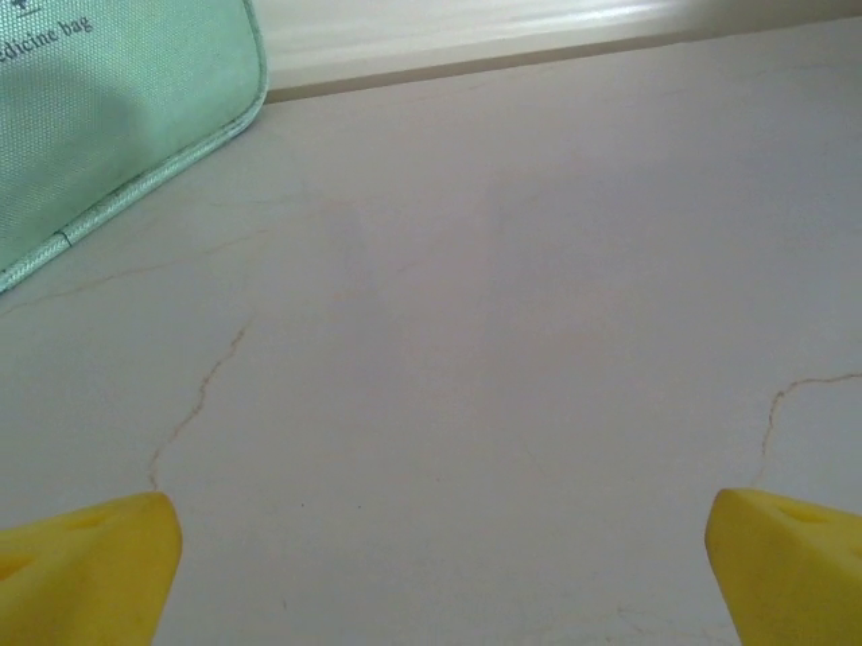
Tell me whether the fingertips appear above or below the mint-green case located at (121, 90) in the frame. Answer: Below.
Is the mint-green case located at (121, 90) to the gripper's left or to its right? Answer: Left.
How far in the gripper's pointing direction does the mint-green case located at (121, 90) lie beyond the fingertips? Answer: Approximately 227 millimetres.
